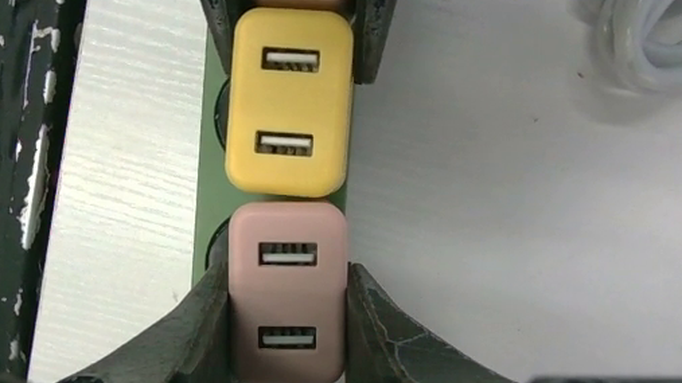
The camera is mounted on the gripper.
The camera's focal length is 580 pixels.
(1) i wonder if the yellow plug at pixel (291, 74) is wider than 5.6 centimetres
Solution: nope
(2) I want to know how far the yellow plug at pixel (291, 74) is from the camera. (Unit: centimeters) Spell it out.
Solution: twelve centimetres
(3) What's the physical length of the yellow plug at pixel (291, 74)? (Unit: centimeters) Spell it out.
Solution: four centimetres
